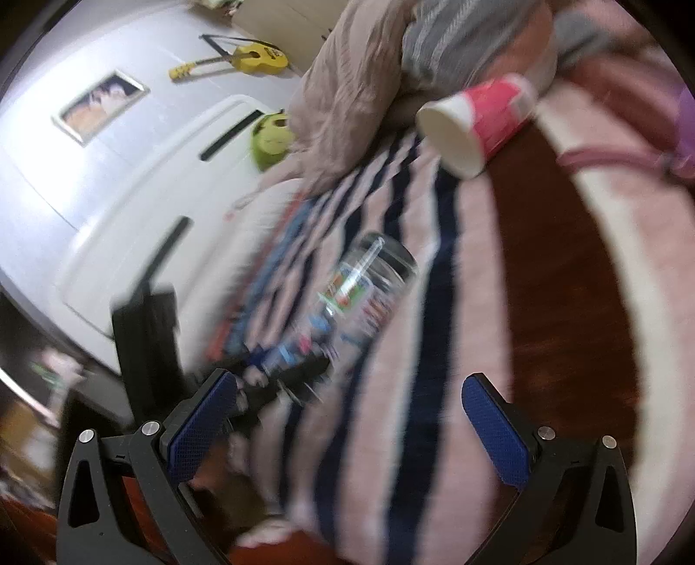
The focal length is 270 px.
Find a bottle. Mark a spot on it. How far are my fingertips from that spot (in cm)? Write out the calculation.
Where the fingertips would meet: at (348, 370), depth ≈ 12.9 cm
Bottle: at (353, 308), depth ≈ 20.9 cm
Forward = object depth - fingertip depth = 20.9 - 12.9 = 8.0 cm
Right of the fingertips ≈ 0.4 cm
Down from the fingertips ≈ -2.7 cm
Total distance = √(forward² + right² + down²) = √(8.0² + 0.4² + (-2.7)²) = 8.5 cm
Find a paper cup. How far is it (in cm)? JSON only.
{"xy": [467, 126], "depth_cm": 17.5}
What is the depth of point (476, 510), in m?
0.089
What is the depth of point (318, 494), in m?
0.169
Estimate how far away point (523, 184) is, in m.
0.163
